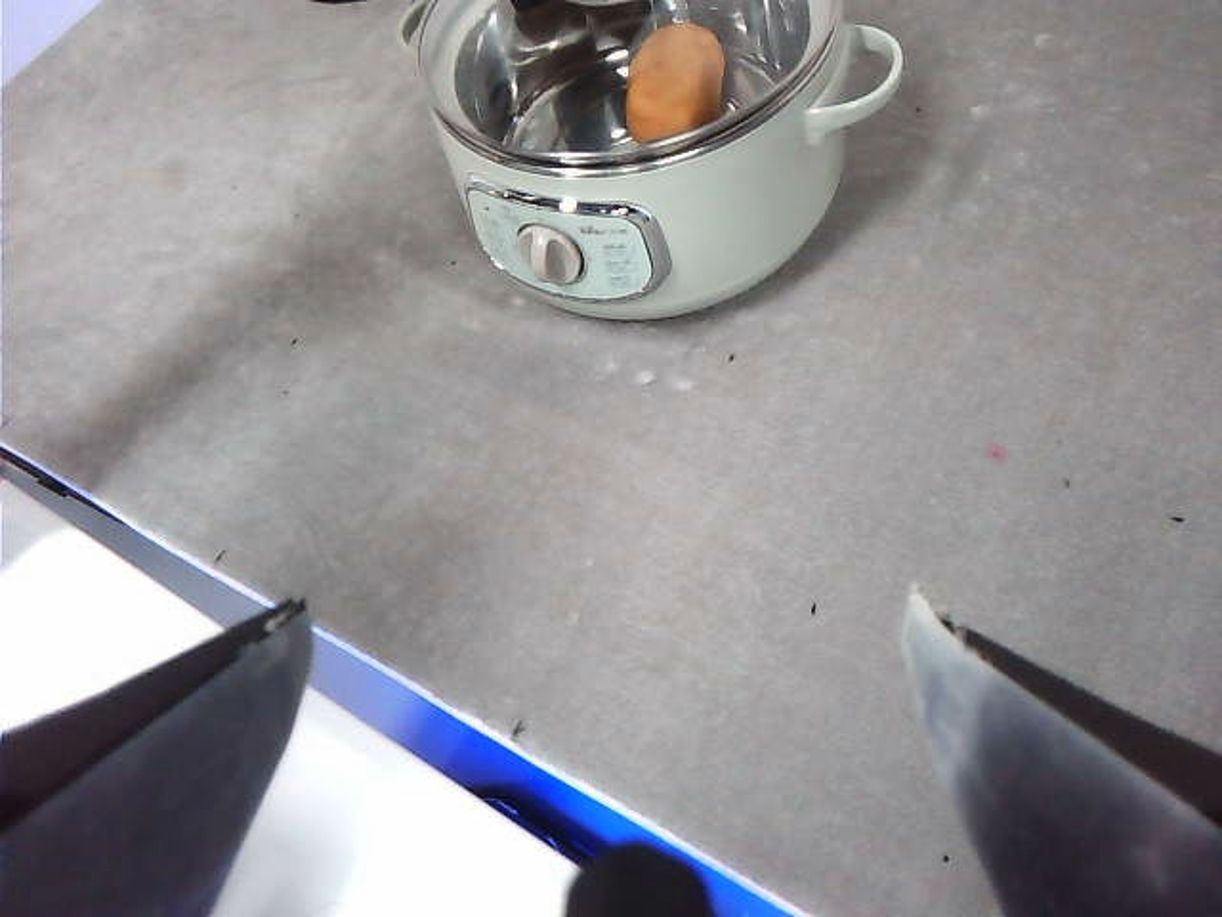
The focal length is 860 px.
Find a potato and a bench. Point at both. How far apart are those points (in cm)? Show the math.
Potato: pixel (676, 81), depth: about 50.8 cm
Bench: pixel (764, 537), depth: about 46.3 cm
Gap across the image: about 26.8 cm
Depth gap = 50.8 - 46.3 = 4.5 cm
Total distance = sqrt(gap across the image^2 + depth gap^2) = sqrt(26.8^2 + 4.5^2) = 27.2 cm
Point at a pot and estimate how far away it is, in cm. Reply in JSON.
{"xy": [650, 211], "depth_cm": 44.5}
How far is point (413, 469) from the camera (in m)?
0.52
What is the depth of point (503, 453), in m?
0.52
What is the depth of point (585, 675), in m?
0.44
